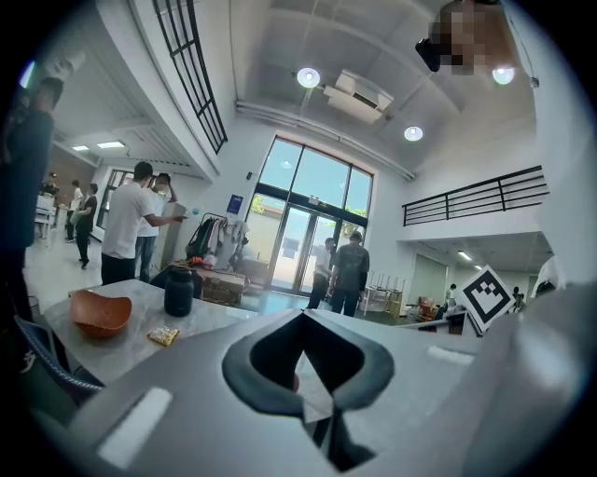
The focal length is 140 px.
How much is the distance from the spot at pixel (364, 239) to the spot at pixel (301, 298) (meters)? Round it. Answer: 2.5 m.
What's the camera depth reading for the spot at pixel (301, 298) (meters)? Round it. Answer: 3.6 m.
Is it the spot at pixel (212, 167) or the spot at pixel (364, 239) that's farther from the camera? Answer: The spot at pixel (364, 239).
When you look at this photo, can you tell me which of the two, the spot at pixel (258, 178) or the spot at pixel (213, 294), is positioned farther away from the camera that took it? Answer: The spot at pixel (258, 178).
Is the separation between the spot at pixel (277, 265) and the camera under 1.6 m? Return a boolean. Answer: False
